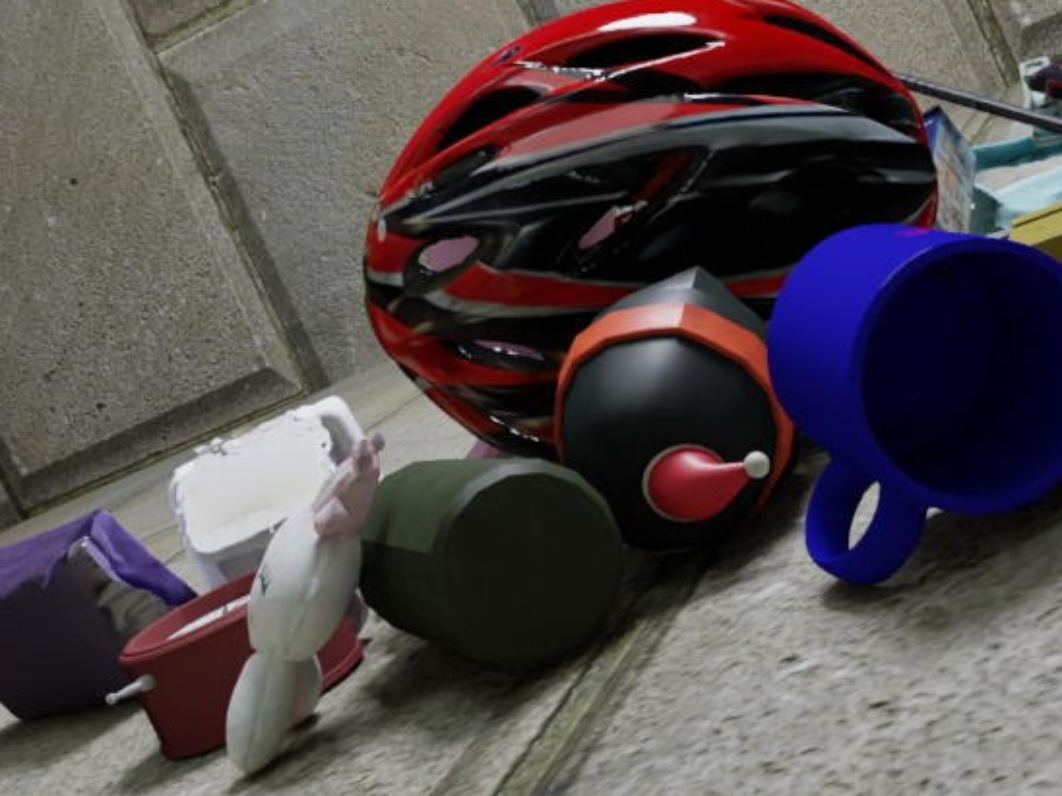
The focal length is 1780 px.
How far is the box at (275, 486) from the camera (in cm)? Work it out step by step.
Edge pixels: (175, 523), (363, 432)
Real size: about 11.0 cm
Size in the image = sqrt((363 - 175)^2 + (523 - 432)^2) = 209 px
Distance = focal length * real size / size in the image = 1780 * 11.0 / 209 = 93.7 cm
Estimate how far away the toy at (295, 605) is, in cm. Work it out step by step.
Edge pixels: (362, 437), (246, 776)
Real size: about 13.3 cm
Size in the image = sqrt((362 - 246)^2 + (776 - 437)^2) = 358 px
Distance = focal length * real size / size in the image = 1780 * 13.3 / 358 = 66.1 cm
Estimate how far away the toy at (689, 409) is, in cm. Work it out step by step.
Edge pixels: (681, 272), (681, 549)
Real size: about 10.5 cm
Size in the image = 549 - 272 = 277 px
Distance = focal length * real size / size in the image = 1780 * 10.5 / 277 = 67.5 cm
